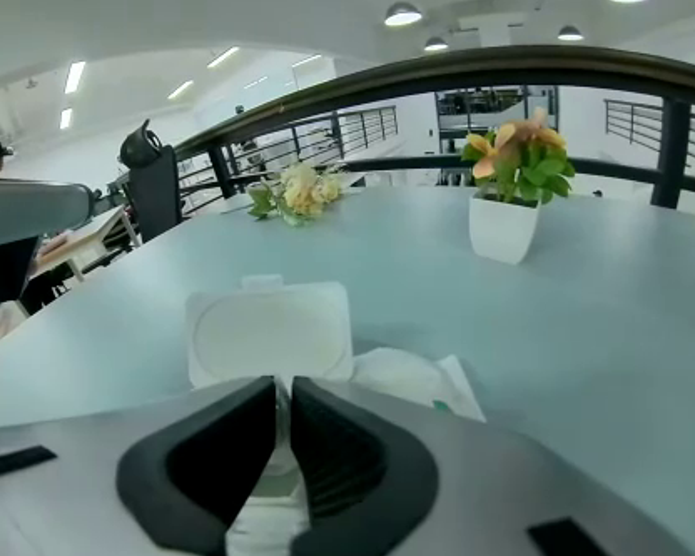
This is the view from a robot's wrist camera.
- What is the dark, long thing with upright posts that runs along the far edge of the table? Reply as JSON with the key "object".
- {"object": "railing"}
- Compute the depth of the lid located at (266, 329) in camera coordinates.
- 11.9cm
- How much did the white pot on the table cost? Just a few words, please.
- Can't tell from the photo.
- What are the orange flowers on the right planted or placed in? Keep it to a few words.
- A white pot.
